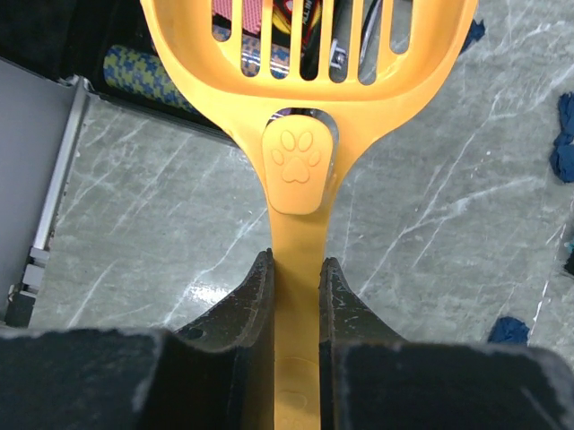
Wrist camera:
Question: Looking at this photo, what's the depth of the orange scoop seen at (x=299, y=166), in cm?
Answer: 10.9 cm.

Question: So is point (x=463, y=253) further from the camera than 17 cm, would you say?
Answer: Yes.

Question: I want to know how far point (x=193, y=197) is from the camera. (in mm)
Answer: 402 mm.

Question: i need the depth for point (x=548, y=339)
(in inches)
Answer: 15.0 in.

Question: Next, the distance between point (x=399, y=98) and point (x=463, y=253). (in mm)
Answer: 315 mm.

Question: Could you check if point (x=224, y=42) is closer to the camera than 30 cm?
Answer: Yes.

